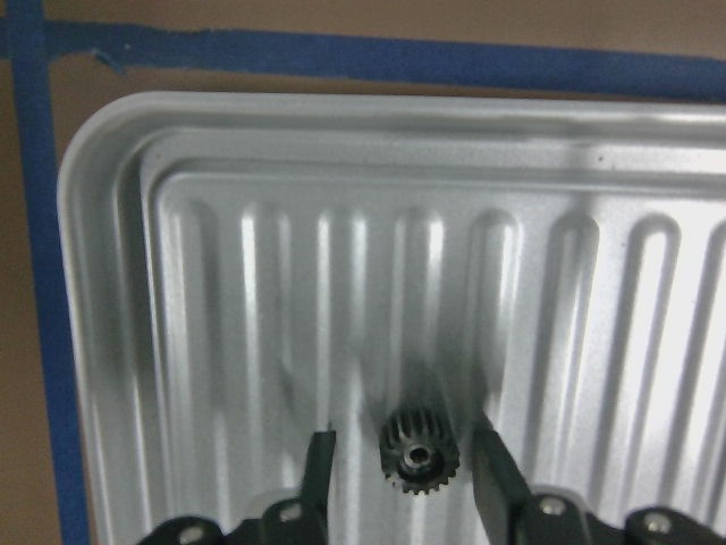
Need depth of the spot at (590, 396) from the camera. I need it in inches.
5.8 inches
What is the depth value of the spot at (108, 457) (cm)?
15.6 centimeters
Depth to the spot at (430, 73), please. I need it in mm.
131 millimeters
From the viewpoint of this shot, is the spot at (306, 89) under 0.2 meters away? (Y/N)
Y
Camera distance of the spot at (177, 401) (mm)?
155 millimeters
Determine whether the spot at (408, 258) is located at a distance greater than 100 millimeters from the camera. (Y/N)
Y
